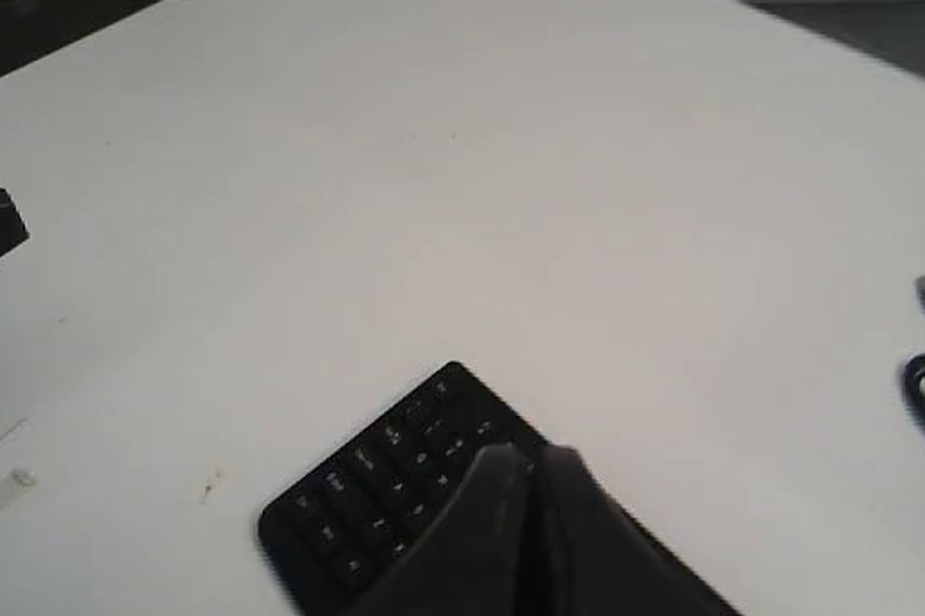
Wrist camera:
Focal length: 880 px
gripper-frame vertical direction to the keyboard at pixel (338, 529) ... down
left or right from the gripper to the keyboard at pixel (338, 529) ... left
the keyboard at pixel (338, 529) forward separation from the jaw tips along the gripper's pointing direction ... 0.29 m
